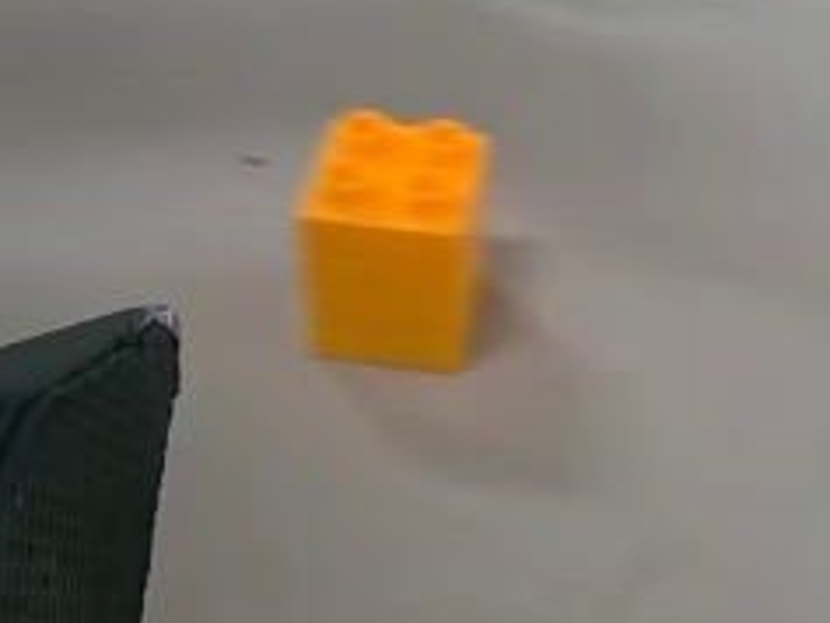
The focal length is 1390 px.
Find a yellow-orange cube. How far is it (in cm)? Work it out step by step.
Position in the image: (397, 236)
Opposite edges: (386, 364), (394, 120)
Span in pixels = √((394 - 386)² + (364 - 120)²) = 244 px
True span ≈ 4.6 cm
Distance from the camera = focal length × true span / span in pixels = 1390 × 4.6 / 244 = 26.2 cm
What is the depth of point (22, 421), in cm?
7.3
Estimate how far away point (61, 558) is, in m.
0.08
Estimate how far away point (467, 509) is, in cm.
24.0
